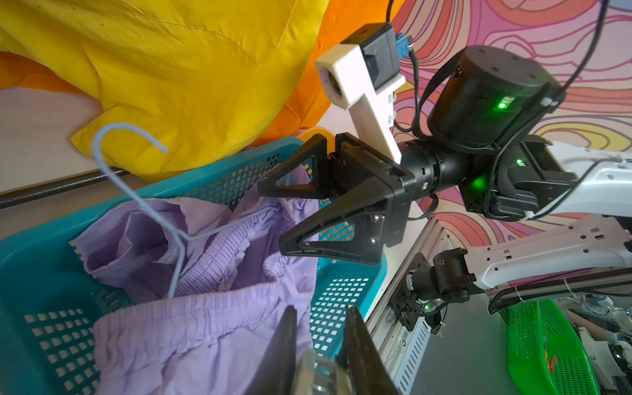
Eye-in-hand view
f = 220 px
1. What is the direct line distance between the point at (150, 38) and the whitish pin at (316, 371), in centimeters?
27.3 centimetres
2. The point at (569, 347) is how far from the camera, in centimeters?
70.5 centimetres
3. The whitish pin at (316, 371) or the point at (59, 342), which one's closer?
the whitish pin at (316, 371)
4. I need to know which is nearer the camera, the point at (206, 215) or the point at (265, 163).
the point at (206, 215)
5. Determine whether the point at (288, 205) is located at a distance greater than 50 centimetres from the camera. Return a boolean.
false
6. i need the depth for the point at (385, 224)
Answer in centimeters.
16.0 centimetres
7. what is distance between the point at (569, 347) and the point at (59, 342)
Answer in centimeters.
119.5 centimetres
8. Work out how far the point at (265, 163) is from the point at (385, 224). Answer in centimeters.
22.8 centimetres
